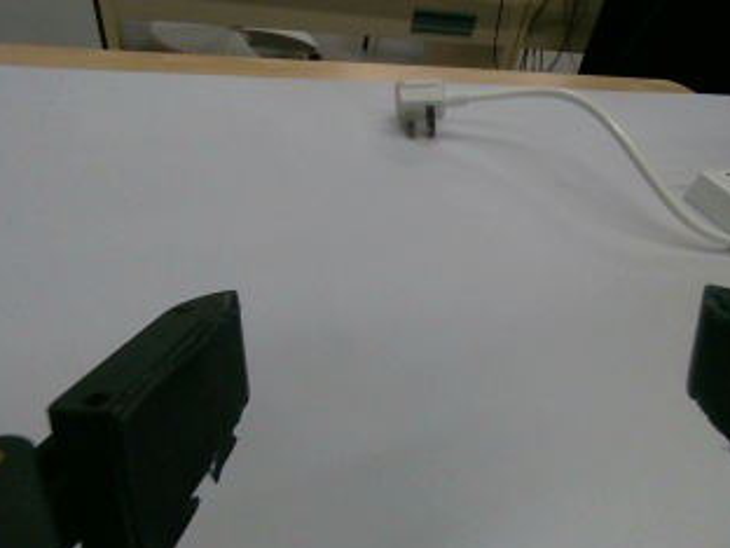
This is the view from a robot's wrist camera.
Input: How wide does the plug seen at (419, 92) measure?
Output: 0.034 m
